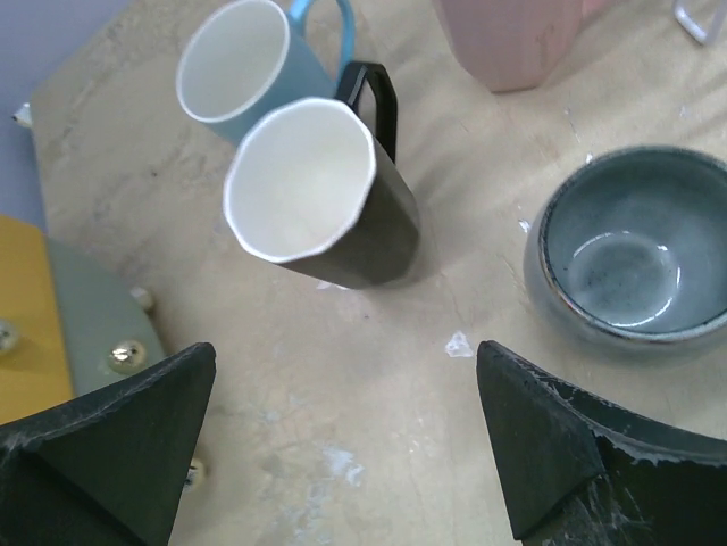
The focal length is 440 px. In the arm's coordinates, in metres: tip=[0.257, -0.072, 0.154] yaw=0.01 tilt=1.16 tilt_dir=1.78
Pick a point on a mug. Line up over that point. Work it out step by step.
Mug: pixel (248, 63)
Going straight down, the gripper lands at: (447, 376)
Gap right in the picture ~ -0.105 m
Gap up in the picture ~ 0.202 m
Picture right, in the arm's axes = (cos(yaw), sin(yaw)) = (cos(0.01), sin(0.01)) = (1.000, 0.010)
Picture up, in the arm's axes = (-sin(yaw), cos(yaw)) = (-0.010, 1.000)
Move = gap right * picture right + gap up * picture up = -0.105 * (1.000, 0.010) + 0.202 * (-0.010, 1.000) = (-0.107, 0.201) m
Target = tip + move = (0.257, -0.072) + (-0.107, 0.201) = (0.150, 0.129) m
Distance to move = sqrt((-0.107)**2 + 0.201**2) = 0.228 m
Lined up before the move (within 0.02 m)? 0.228 >= 0.02, so no
